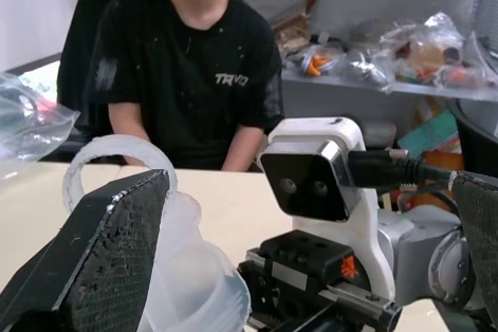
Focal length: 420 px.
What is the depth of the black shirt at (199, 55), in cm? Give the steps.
True size ≈ 35.8 cm
Opposite edges: (145, 126), (242, 1)
Size in pixels = √((242 - 145)² + (126 - 1)²) = 158 px
Depth = focal length · true size / size in pixels = 420 · 35.8 / 158 = 95.2 cm
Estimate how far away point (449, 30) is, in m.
1.459
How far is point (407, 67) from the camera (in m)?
1.488
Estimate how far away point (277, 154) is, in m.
0.195
